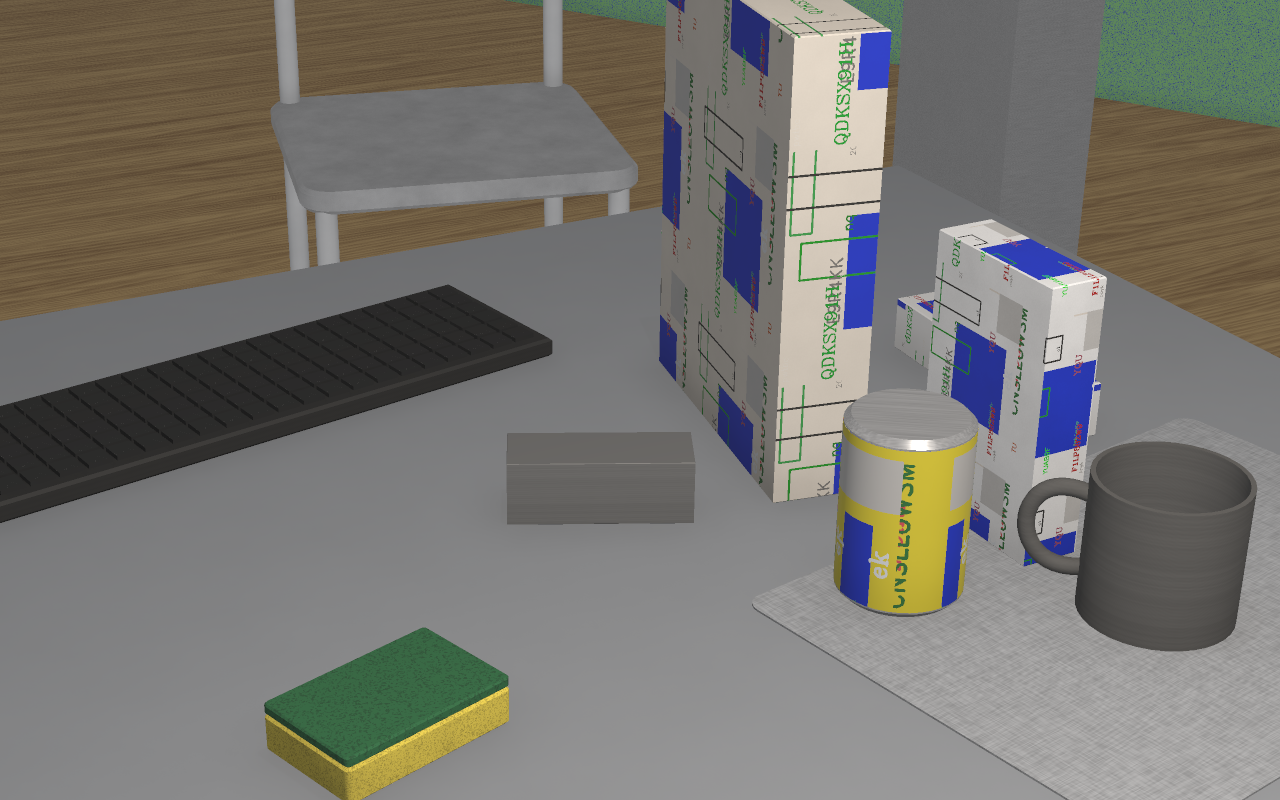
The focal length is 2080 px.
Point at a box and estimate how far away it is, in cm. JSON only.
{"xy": [772, 225], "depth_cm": 122.6}
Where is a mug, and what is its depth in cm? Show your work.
Position in the image: (1154, 552)
Endpoints: (1017, 523), (1245, 559)
Size in pixels = sqrt((1245 - 1017)^2 + (559 - 523)^2) = 231 px
Actual size: about 12.4 cm
Depth = focal length * actual size / size in pixels = 2080 * 12.4 / 231 = 111.7 cm
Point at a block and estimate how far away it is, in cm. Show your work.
Position in the image: (600, 478)
Endpoints: (507, 479), (694, 477)
Size in pixels = sqrt((694 - 507)^2 + (479 - 477)^2) = 187 px
Actual size: about 11.2 cm
Depth = focal length * actual size / size in pixels = 2080 * 11.2 / 187 = 124.6 cm
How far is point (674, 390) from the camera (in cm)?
143.1
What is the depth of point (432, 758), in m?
1.028
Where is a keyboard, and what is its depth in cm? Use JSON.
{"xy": [248, 394], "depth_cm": 137.5}
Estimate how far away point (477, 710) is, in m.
1.041
